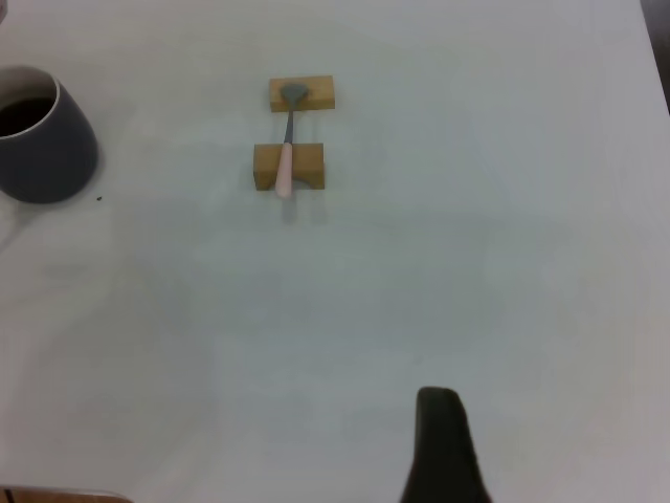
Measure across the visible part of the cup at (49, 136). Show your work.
Actual span ~ 9.9 cm
Endpoints: (49, 73), (49, 202)
Span in the image = 202 - 73 = 129 px
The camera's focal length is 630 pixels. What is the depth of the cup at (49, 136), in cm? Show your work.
Depth = focal length * actual span / span in the image = 630 * 9.9 / 129 = 48.3 cm
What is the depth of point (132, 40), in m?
0.601
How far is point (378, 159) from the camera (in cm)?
53.3
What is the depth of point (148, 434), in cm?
42.5
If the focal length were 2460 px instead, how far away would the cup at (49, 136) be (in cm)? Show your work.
Depth = focal length * actual span / span in the image = 2460 * 9.9 / 129 = 188.8 cm
